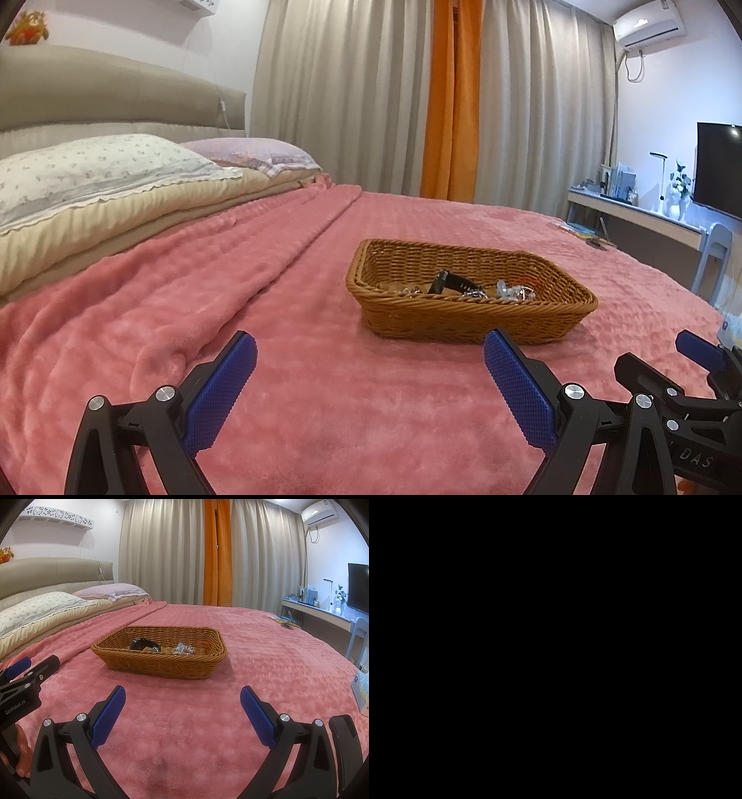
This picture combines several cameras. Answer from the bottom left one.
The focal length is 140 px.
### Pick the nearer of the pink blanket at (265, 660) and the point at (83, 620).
The pink blanket at (265, 660), it seems.

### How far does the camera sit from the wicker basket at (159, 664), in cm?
About 25.6 cm from the camera.

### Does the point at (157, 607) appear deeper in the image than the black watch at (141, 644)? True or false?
True

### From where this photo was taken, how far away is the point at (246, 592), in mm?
The point at (246, 592) sits about 1834 mm away.

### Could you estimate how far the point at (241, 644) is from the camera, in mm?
I'd estimate 436 mm.

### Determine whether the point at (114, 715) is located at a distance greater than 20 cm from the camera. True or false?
False

